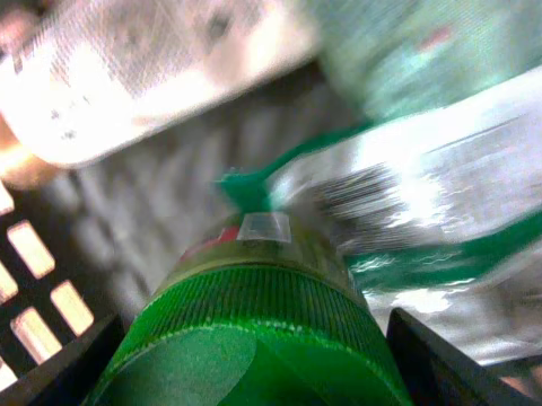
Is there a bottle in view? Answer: yes
